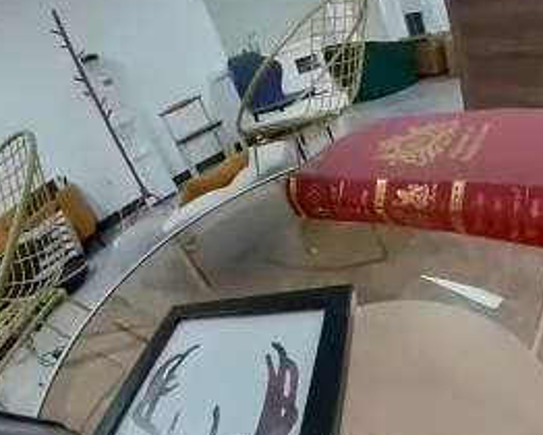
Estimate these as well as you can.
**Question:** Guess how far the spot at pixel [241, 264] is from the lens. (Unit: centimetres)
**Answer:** 49.1 cm.

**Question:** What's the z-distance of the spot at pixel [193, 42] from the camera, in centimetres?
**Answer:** The depth is 297.9 cm.

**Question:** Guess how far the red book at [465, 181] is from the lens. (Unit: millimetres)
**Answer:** About 190 mm from the camera.

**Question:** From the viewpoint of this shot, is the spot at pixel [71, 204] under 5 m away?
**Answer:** yes

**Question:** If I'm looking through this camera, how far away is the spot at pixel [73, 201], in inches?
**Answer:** 92.1 in.

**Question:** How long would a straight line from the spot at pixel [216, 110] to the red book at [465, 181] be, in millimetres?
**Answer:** I get 3283 mm.

